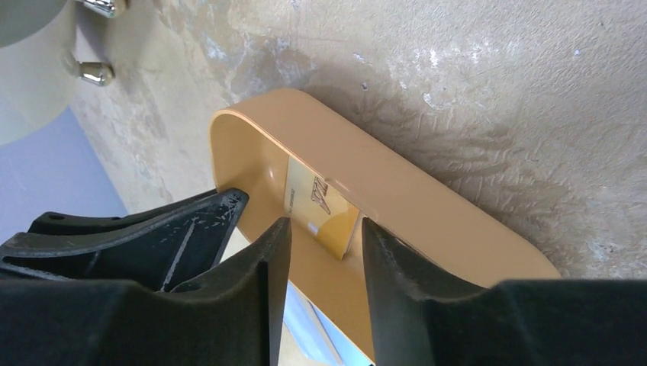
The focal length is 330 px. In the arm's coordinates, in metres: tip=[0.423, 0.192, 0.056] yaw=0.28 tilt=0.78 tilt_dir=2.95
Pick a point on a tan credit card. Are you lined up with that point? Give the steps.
Tan credit card: pixel (320, 210)
Spot straight below the gripper: (380, 183)
Offset right in the picture ~ -0.035 m
Offset up in the picture ~ -0.028 m
Picture right, in the arm's axes = (cos(yaw), sin(yaw)) = (cos(0.28), sin(0.28)) = (0.961, 0.276)
Picture up, in the arm's axes = (-sin(yaw), cos(yaw)) = (-0.276, 0.961)
Move = offset right * picture right + offset up * picture up = -0.035 * (0.961, 0.276) + (-0.028) * (-0.276, 0.961) = (-0.026, -0.037) m
Goal = tip + move = (0.423, 0.192) + (-0.026, -0.037) = (0.397, 0.155) m
Distance to move = sqrt((-0.026)**2 + (-0.037)**2) = 0.045 m
Lined up (within 0.02 m)? 0.045 >= 0.02, so no
